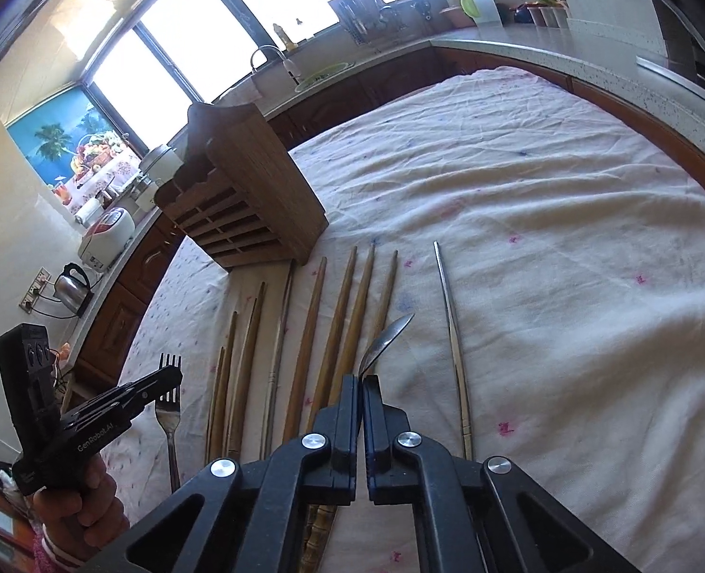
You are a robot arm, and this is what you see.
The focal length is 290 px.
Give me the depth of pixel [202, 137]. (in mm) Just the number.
251

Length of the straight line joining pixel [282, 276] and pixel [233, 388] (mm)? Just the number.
113

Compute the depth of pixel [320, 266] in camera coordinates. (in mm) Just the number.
245

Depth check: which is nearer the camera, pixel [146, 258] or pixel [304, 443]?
pixel [304, 443]

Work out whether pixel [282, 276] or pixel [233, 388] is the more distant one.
pixel [282, 276]

